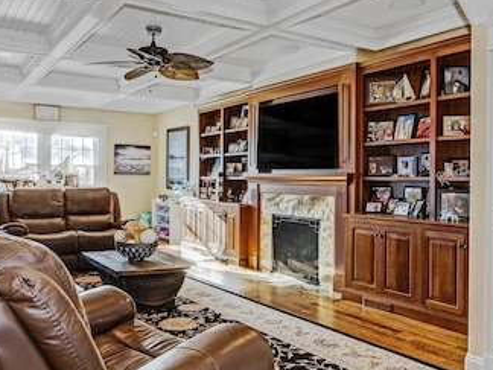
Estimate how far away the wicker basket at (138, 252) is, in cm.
444.5
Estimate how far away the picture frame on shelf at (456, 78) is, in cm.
433.6
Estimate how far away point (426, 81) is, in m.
4.617
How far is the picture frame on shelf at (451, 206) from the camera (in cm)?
431.6
